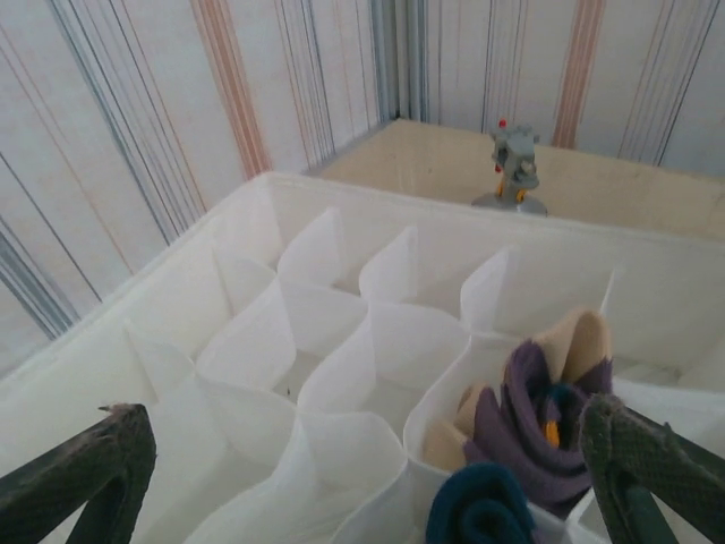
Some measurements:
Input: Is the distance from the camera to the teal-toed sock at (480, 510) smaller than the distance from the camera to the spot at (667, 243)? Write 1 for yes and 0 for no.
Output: 1
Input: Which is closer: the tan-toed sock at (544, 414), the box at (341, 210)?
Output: the tan-toed sock
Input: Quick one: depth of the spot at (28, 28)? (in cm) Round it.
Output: 32 cm
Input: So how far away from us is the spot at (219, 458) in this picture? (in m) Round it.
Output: 0.27 m
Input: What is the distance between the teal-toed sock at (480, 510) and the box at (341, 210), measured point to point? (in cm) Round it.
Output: 23 cm
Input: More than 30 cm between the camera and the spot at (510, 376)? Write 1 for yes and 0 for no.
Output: 0
